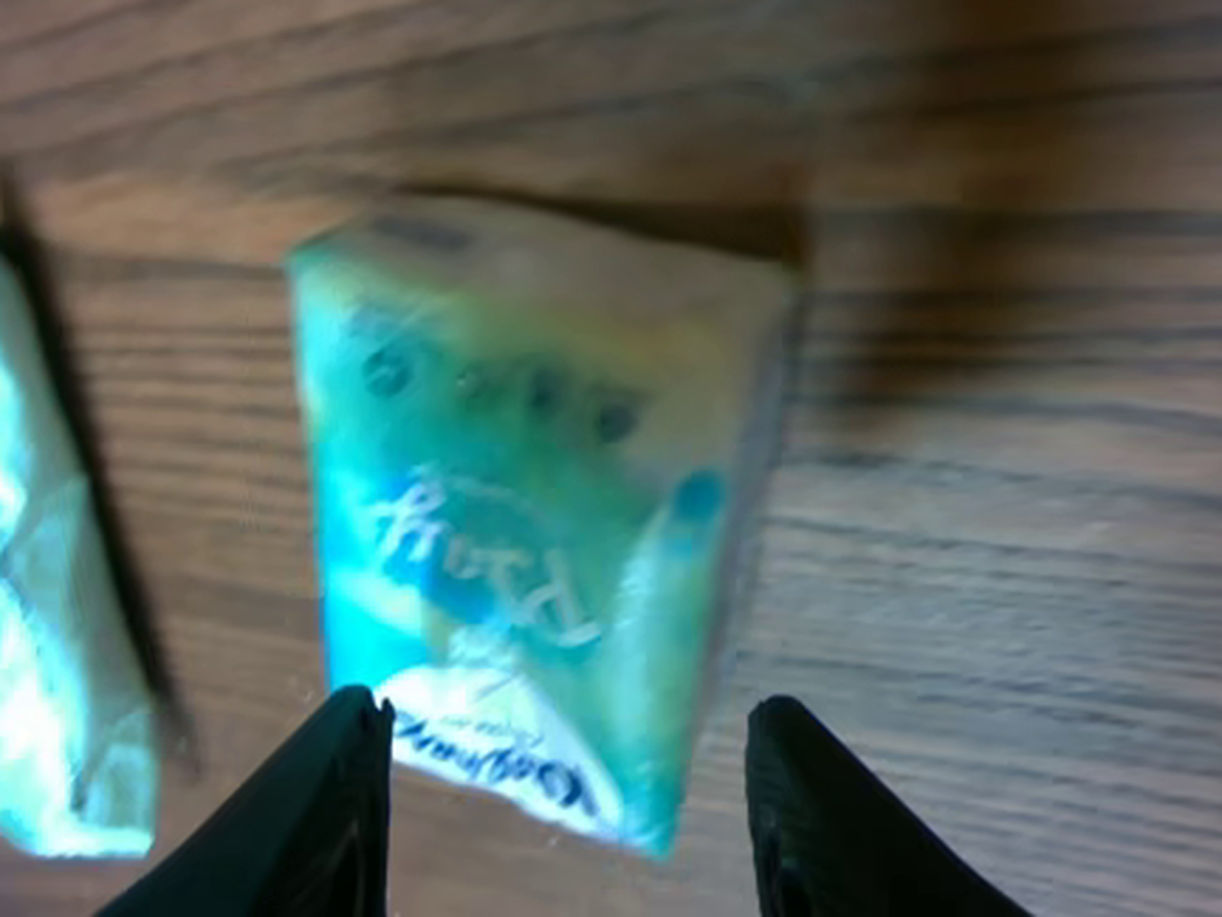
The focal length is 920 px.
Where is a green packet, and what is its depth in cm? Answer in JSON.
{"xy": [540, 354], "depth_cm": 8.8}
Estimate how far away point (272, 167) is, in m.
0.12
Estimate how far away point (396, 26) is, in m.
0.11
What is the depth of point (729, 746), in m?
0.14
